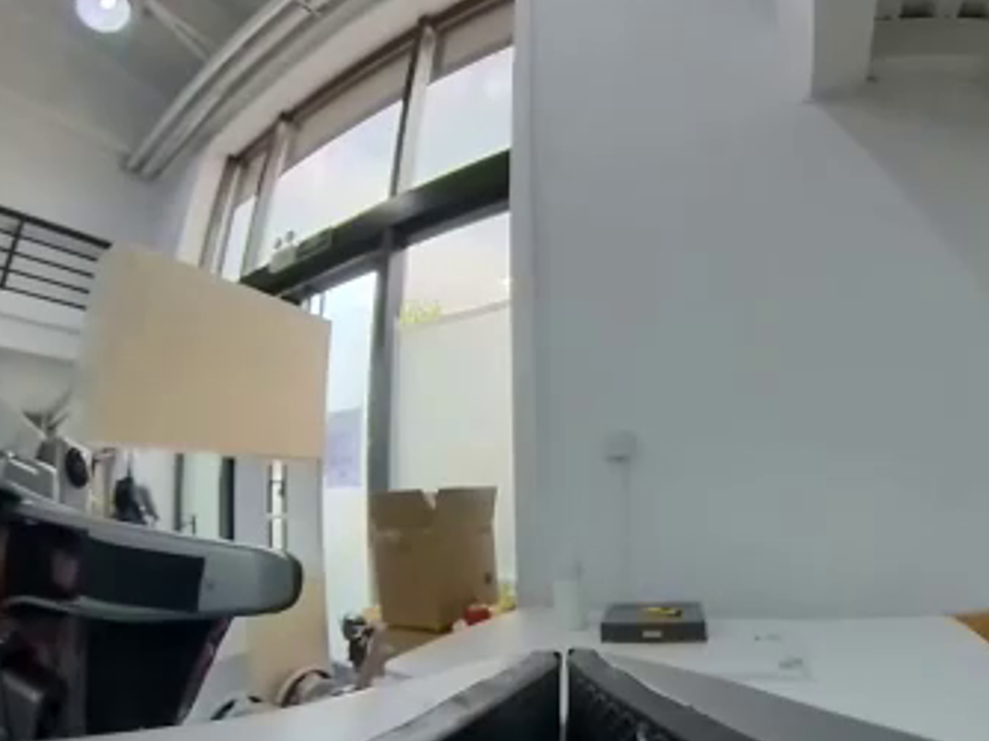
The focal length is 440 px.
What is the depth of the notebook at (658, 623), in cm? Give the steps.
Real size ≈ 23.7 cm
Edges: (599, 623), (706, 623)
Size in the image = 706 - 599 = 107 px
Depth = focal length * real size / size in the image = 440 * 23.7 / 107 = 97.5 cm
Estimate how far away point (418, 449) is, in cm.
211.3
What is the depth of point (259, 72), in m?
3.001
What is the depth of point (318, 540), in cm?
178.7
